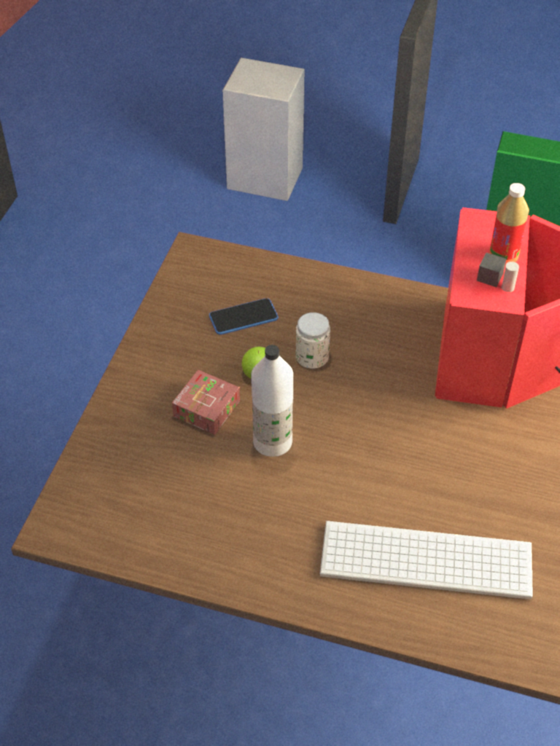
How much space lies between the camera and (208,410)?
2580 mm

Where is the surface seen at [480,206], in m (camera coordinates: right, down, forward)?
(0.786, -0.652, 4.451)

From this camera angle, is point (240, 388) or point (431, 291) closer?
point (240, 388)

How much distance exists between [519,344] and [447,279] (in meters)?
1.729

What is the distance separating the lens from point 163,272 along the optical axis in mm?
2942

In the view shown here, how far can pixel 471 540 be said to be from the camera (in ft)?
7.865

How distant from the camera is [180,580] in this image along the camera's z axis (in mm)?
2353

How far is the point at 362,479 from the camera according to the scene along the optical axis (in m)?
2.519

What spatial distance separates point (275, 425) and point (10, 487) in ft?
4.642

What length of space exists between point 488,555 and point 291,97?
2.277 metres

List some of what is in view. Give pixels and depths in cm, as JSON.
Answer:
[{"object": "keyboard", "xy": [427, 559], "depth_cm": 236.6}, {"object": "cylinder", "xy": [510, 277], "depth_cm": 242.3}]

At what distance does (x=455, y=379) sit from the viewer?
102.67 inches

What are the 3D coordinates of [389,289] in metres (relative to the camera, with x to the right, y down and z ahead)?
(0.280, -0.213, 2.903)

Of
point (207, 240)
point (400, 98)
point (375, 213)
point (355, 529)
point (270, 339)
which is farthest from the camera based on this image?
point (375, 213)

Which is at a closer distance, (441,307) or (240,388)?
(240,388)

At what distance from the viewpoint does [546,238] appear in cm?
262.2

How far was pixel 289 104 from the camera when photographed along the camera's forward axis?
4141 millimetres

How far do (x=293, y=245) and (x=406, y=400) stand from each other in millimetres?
1748
